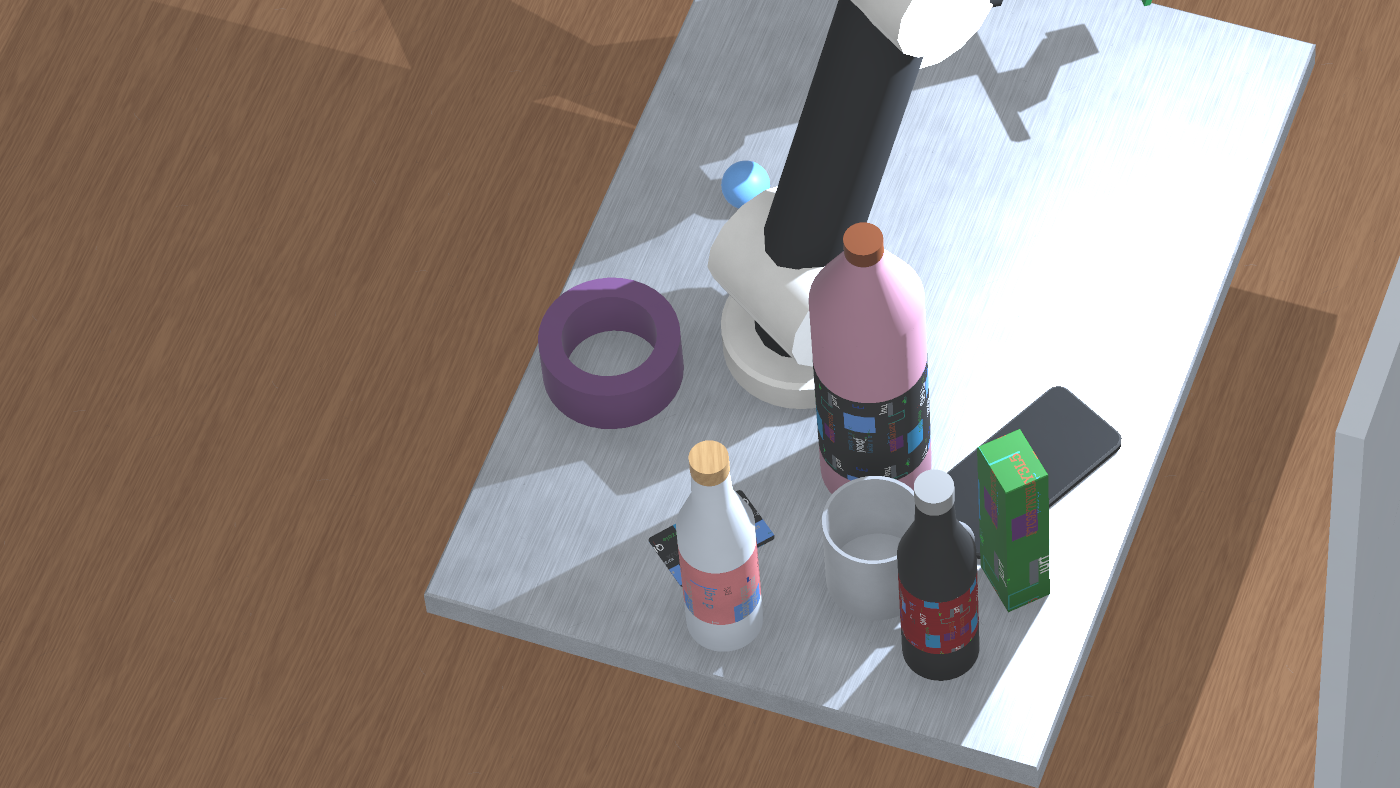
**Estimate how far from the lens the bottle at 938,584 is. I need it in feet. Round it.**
15

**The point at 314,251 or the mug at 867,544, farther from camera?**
point at 314,251

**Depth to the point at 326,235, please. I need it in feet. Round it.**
19

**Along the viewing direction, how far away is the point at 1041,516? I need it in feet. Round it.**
15

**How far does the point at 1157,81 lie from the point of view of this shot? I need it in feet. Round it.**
16

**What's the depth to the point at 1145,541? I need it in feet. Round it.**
18

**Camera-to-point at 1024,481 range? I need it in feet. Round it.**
15

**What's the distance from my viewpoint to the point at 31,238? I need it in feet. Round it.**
19

